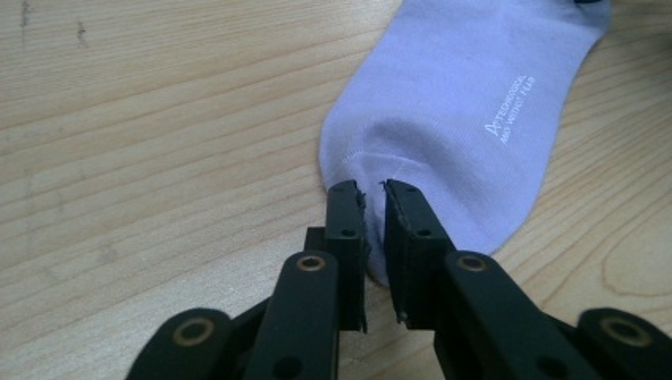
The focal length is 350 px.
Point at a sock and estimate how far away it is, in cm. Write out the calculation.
Pixel: (441, 121)
Opposite edges: (351, 81), (546, 162)
Size in pixels = sqrt((546 - 351)**2 + (162 - 81)**2) = 211 px
True size ~ 8.1 cm
Distance = focal length * true size / size in pixels = 350 * 8.1 / 211 = 13.4 cm
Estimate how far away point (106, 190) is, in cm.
11.4
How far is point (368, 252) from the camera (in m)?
0.09
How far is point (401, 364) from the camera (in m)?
0.10
